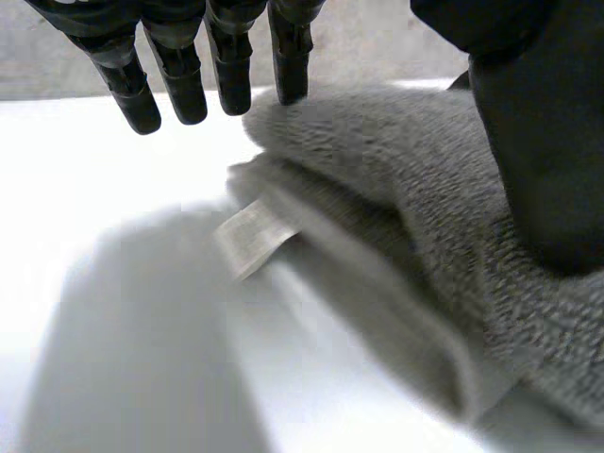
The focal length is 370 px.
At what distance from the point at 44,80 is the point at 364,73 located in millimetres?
542

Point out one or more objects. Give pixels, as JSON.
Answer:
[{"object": "towel", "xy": [396, 180]}, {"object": "small white label", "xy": [256, 237]}]

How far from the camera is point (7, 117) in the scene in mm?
450

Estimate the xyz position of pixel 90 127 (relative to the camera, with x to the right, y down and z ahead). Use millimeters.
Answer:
(-254, -122, 439)

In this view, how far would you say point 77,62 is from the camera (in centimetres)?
53.0

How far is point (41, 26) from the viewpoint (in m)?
0.496

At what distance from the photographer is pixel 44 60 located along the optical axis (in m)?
0.513

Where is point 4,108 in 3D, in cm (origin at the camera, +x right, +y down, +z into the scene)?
(-39.2, -16.0, 48.2)

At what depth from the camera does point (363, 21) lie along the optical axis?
26.92 inches

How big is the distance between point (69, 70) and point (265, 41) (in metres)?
0.304

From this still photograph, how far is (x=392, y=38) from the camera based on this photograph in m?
0.724

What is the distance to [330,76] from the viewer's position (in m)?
0.706

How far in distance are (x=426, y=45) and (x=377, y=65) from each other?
0.120 m

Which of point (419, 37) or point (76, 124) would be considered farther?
point (419, 37)

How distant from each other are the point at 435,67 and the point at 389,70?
12.3cm

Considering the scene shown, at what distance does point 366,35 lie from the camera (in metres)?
0.698
